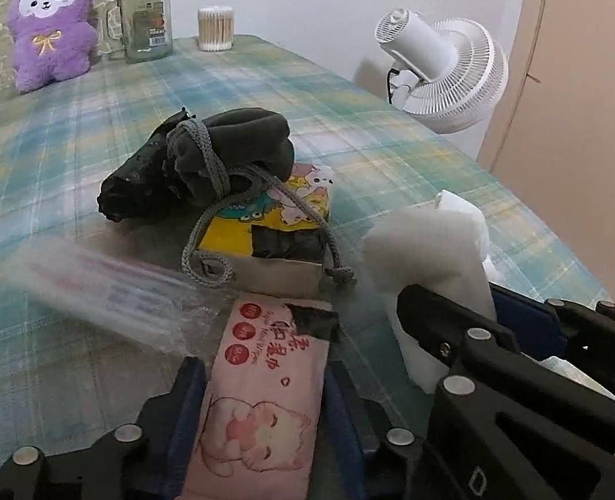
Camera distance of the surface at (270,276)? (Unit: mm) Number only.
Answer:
139
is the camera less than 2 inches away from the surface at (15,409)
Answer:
no
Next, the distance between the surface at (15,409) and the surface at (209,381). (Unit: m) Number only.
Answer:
0.085
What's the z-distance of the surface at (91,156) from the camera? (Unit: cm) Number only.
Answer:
22.1
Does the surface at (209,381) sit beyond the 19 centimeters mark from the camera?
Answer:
no
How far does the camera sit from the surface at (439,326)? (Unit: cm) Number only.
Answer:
10.4
